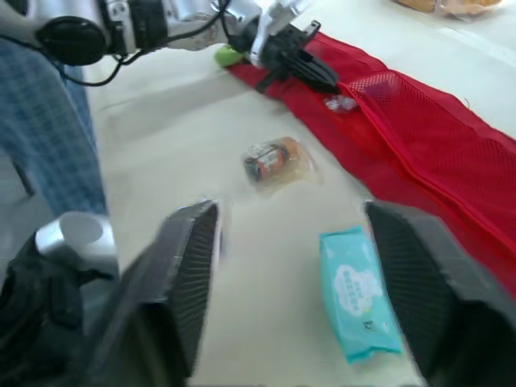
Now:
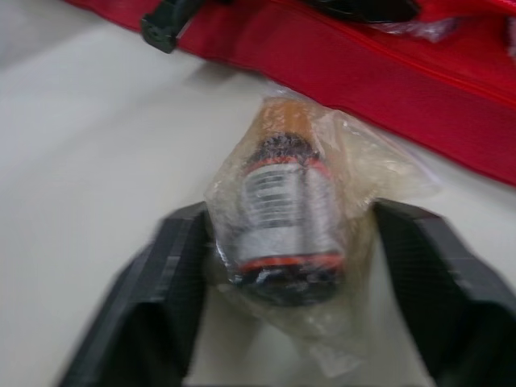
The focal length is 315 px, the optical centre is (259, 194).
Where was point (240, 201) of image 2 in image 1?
[263, 160]
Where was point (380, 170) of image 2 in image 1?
[310, 167]
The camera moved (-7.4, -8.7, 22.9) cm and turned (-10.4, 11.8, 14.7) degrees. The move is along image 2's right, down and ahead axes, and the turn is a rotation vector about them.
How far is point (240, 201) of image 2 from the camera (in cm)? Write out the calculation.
In image 1: (263, 160)
Lens distortion: small
Without the rotation = (263, 160) rotated by (10.4, -11.8, -14.7) degrees = (180, 108)
Parallax in y = 108 - 201 = -93 px
Pixels from centre = 108 - 194 = -86 px
Depth = (focal length × move down - pixels from centre × move ahead) / parallax = (315 × (-8.7) - (-86) × 22.9) / (-93) = (-2740.5 - (-1969.4)) / (-93) = -771.1 / (-93) = 8.3 cm
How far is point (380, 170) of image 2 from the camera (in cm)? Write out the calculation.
In image 1: (310, 167)
Lens distortion: small
Without the rotation = (310, 167) rotated by (10.4, -11.8, -14.7) degrees = (230, 105)
Parallax in x = 230 - 380 = -150 px
Pixels from centre = 230 - 259 = -29 px
Depth = (focal length × move right - pixels from centre × move ahead) / parallax = (315 × (-7.4) - (-29) × 22.9) / (-150) = (-2331 - (-664.1)) / (-150) = -1666.9 / (-150) = 11.1 cm
